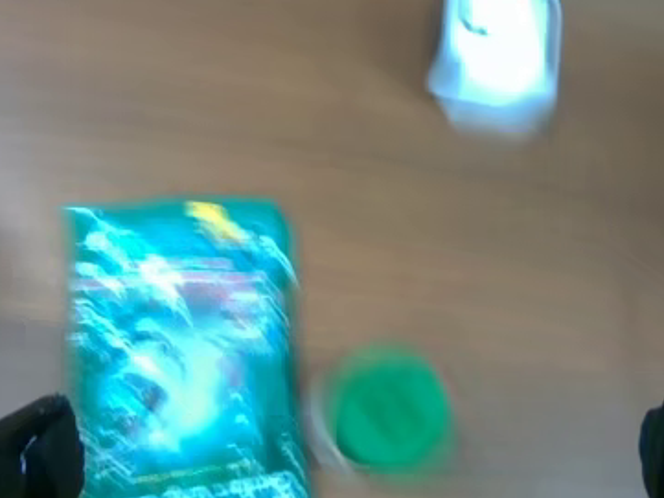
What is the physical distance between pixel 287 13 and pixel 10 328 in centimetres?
33.8

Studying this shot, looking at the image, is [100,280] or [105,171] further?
[105,171]

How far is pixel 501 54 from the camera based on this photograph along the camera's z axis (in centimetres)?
48.4

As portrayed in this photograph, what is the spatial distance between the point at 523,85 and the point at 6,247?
1.329ft

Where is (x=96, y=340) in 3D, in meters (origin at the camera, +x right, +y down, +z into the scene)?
(-0.143, 0.056, 0.377)

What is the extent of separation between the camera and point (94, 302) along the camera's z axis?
1.270 feet

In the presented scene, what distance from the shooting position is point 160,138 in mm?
453

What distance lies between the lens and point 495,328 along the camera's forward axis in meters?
0.46

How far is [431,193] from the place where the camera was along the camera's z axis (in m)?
0.49

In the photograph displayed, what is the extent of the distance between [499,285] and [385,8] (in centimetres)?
28.7

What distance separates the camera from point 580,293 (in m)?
0.49

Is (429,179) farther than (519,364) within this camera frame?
Yes

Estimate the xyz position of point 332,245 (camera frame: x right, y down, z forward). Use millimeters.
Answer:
(1, -3, 454)

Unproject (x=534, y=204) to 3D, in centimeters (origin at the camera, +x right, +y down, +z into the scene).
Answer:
(18.0, -3.9, 51.8)

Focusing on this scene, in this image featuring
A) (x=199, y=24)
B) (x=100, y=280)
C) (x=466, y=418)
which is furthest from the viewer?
(x=199, y=24)

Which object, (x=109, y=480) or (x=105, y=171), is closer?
(x=109, y=480)

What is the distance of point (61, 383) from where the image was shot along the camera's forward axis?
1.230 feet

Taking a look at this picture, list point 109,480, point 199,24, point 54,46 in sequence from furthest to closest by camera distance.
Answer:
point 199,24 > point 54,46 > point 109,480

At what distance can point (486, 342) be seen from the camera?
1.495 feet

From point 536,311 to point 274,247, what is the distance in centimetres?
21.8

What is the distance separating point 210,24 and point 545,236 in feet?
1.11

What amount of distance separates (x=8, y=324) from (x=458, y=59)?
1.234ft

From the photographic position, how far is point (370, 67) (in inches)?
20.87
